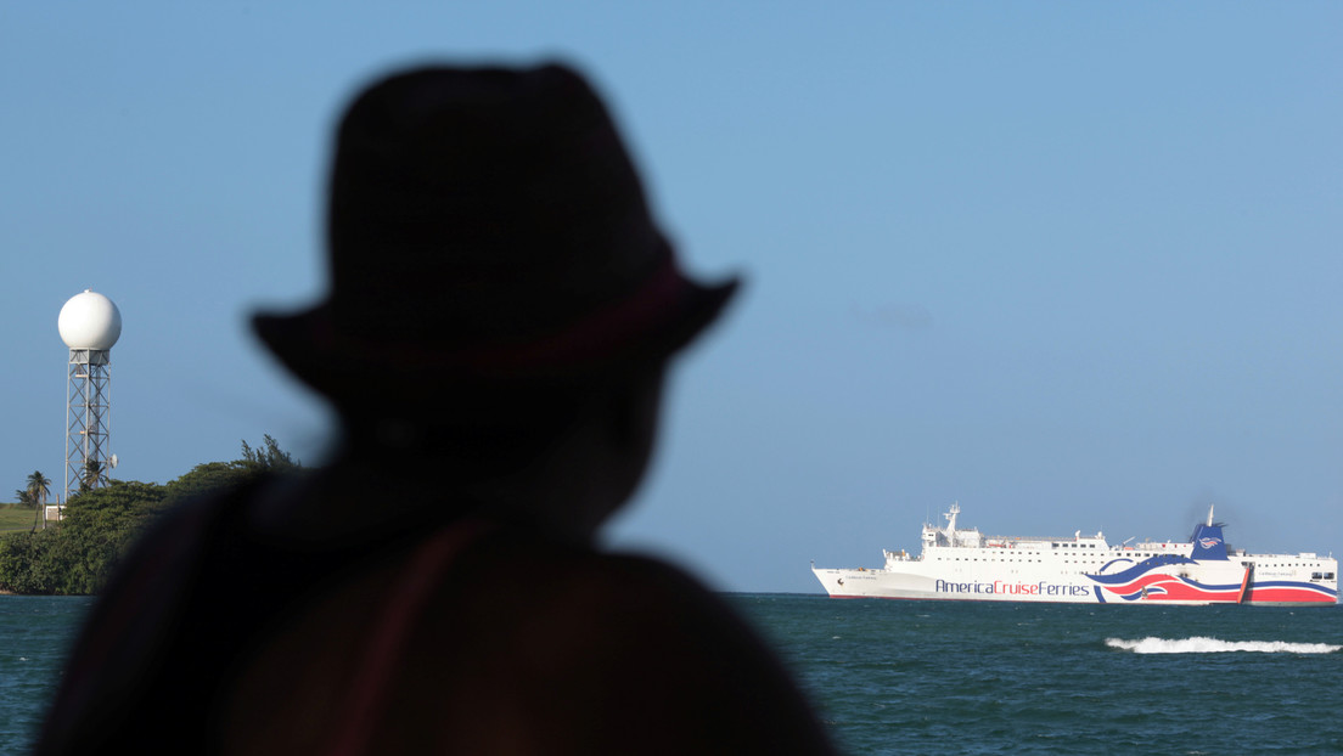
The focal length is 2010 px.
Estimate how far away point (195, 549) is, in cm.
112.5
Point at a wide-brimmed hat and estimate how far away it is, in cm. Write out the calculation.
Position in the image: (487, 242)
Opposite edges: (253, 319), (736, 282)
Apparent span = sqrt((736 - 253)^2 + (319 - 282)^2) = 484 px
Actual span ≈ 26.0 cm
Distance from the camera = focal length * actual span / apparent span = 2010 * 26.0 / 484 = 108.0 cm
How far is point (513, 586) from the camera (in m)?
0.988
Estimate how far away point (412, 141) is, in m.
1.087
